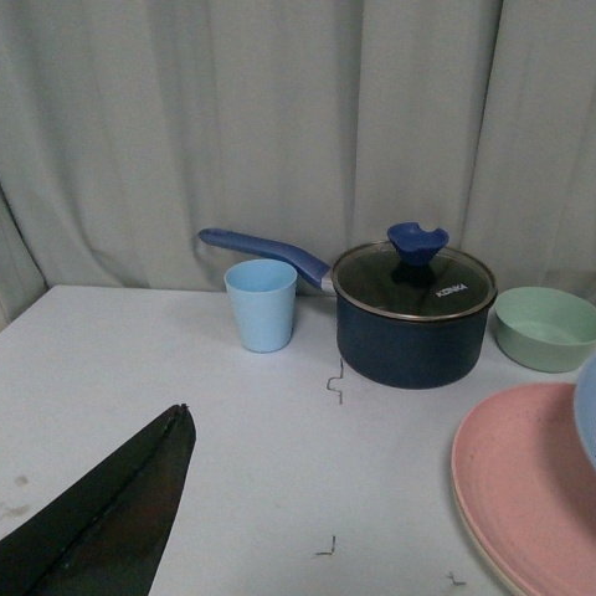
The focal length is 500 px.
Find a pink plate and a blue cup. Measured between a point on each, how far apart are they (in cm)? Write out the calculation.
Pink plate: pixel (532, 499), depth ≈ 37.7 cm
Blue cup: pixel (256, 317), depth ≈ 51.7 cm
Offset across the image ≈ 27.1 cm
Depth offset = 51.7 - 37.7 = 14.0 cm
Total distance = √(offset across the image² + depth offset²) = √(27.1² + 14.0²) = 30.5 cm
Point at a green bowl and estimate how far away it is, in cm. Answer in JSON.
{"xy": [548, 329], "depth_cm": 59.0}
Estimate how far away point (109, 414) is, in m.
0.470
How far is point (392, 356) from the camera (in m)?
0.484
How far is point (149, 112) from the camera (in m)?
0.506
